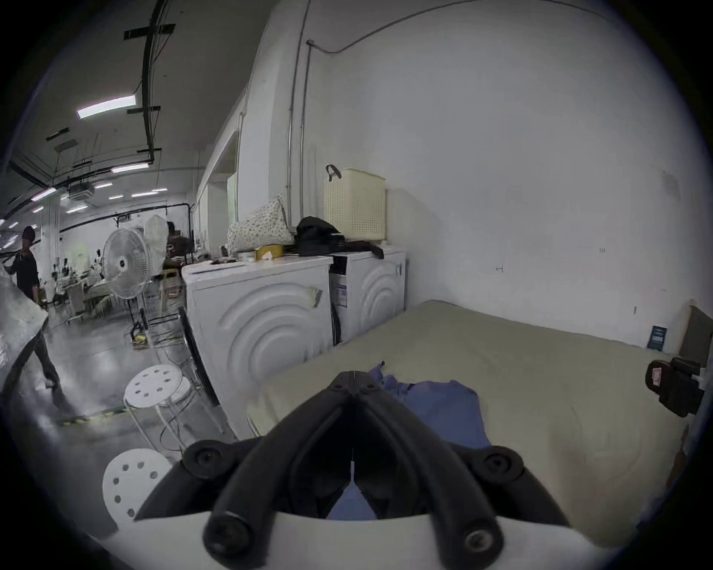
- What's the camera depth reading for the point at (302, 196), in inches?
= 64.0
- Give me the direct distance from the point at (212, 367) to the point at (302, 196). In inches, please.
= 58.9
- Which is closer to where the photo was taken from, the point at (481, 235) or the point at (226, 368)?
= point at (226, 368)
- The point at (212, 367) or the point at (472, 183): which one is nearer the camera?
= point at (212, 367)
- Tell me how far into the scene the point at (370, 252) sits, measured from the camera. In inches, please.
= 40.7
